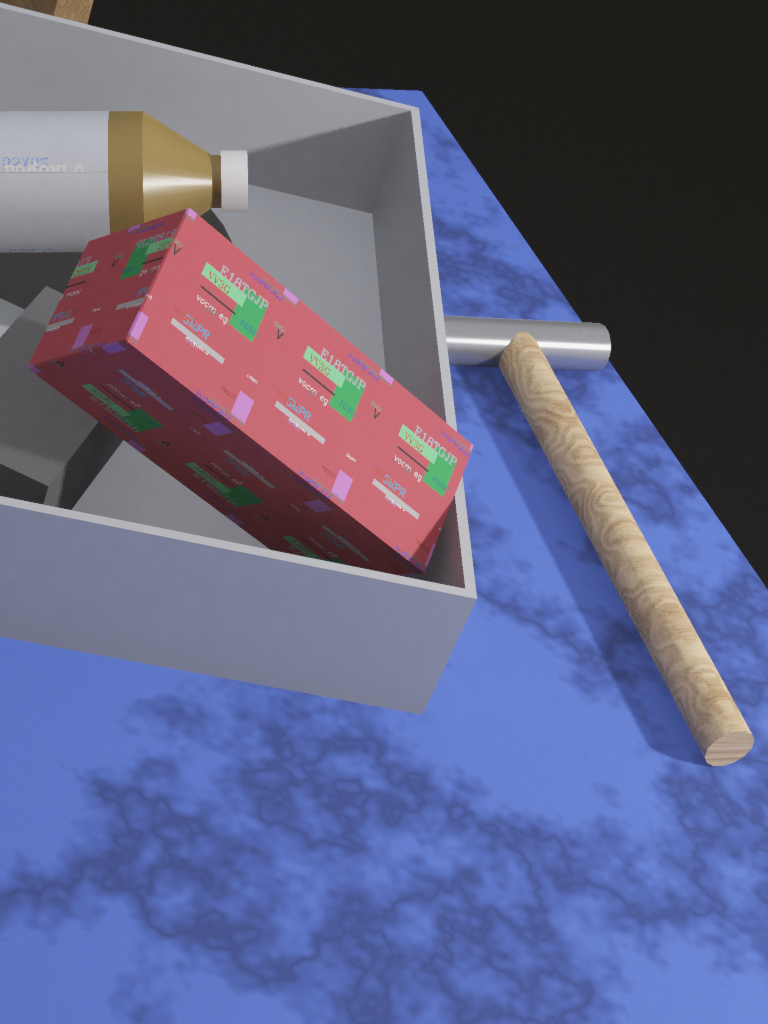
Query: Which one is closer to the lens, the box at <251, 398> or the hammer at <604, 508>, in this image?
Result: The box.
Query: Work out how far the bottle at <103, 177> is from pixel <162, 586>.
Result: 228 mm.
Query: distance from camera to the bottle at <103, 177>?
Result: 1097 mm.
